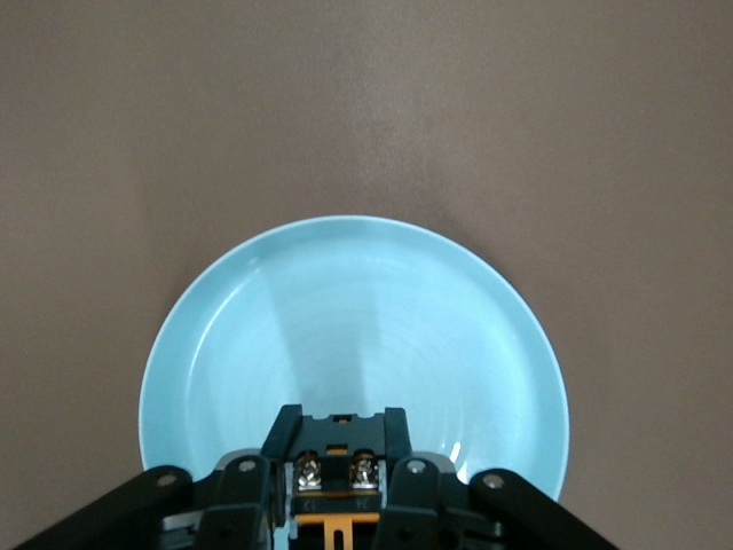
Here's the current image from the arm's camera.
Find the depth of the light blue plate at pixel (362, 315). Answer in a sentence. The depth is 0.202 metres.
